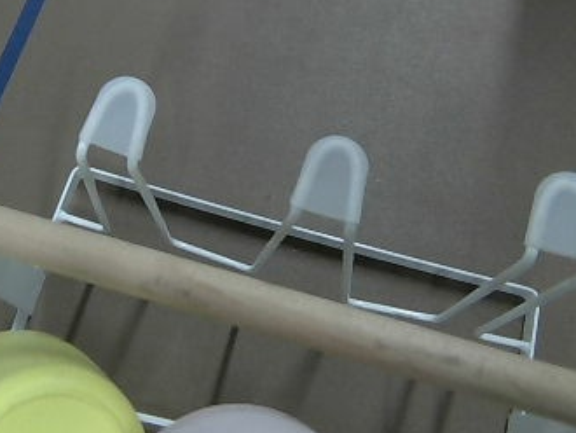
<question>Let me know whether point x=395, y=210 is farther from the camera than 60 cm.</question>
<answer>No</answer>
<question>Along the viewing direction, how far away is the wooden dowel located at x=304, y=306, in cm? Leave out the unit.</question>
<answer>21.1</answer>
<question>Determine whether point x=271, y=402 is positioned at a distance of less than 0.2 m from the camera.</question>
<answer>No</answer>
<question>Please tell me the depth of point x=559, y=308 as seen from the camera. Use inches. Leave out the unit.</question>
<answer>15.7</answer>
